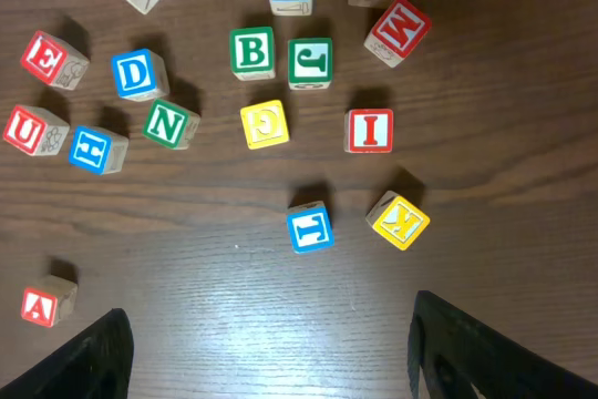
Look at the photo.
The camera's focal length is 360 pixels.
how far from the cube at pixel (40,305) are the gripper tips right now
Use mm.
~284 millimetres
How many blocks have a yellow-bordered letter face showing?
Two
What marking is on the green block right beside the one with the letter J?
It has a letter B on its green-bordered face.
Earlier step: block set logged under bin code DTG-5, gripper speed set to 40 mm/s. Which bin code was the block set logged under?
DTG-5
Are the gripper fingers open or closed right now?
The gripper fingers are open, with a wide gap between them.
